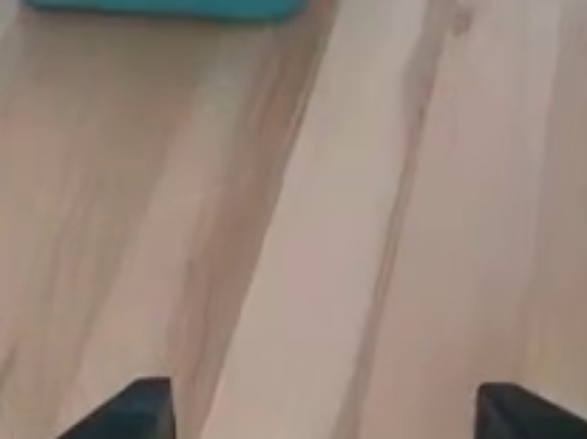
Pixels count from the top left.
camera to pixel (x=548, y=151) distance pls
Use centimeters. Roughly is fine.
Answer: 36 cm
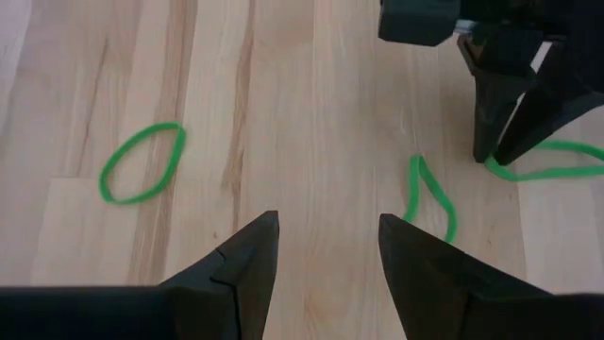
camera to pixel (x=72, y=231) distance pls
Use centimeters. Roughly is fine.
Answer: 21 cm
